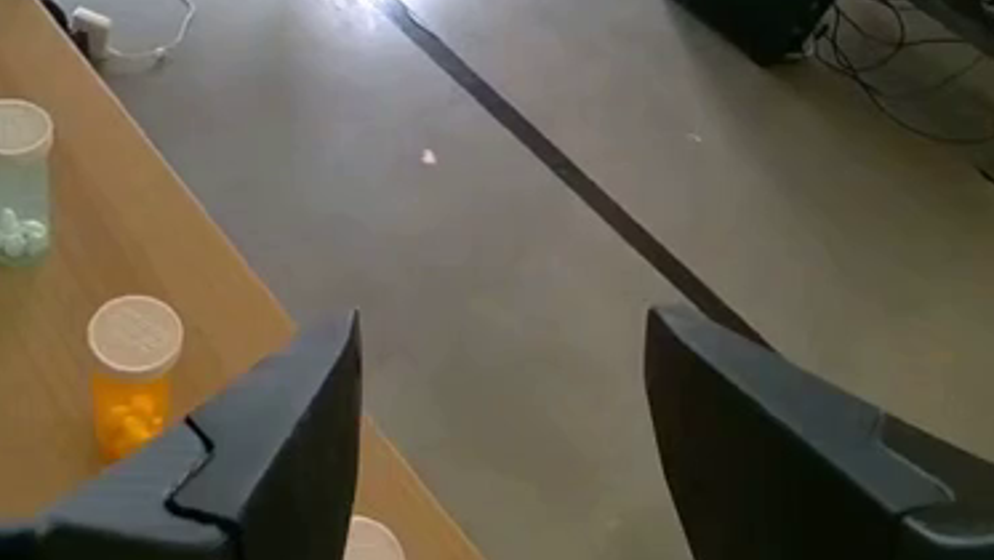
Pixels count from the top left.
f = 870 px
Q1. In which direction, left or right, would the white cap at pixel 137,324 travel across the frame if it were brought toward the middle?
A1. Right.

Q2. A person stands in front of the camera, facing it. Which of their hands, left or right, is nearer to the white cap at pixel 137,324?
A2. Right.

